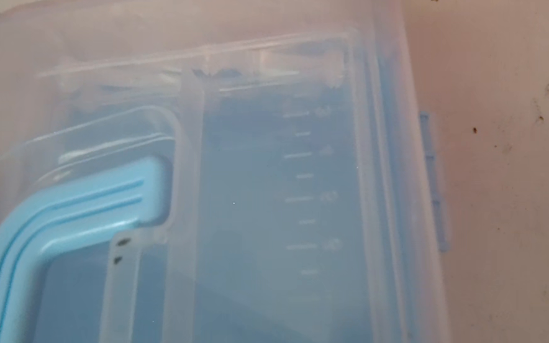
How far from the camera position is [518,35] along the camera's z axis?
0.229 m

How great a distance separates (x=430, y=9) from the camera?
25.0 centimetres

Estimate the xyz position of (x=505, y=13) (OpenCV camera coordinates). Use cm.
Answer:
(13.0, -8.4, 23.6)

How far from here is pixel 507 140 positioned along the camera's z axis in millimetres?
211

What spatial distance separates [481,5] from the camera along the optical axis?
0.793 feet

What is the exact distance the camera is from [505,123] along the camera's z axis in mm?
215

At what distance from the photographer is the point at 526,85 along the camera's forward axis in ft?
0.718

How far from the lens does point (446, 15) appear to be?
0.245 metres

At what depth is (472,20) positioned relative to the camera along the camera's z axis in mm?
240

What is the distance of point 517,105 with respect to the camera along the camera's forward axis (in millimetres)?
216
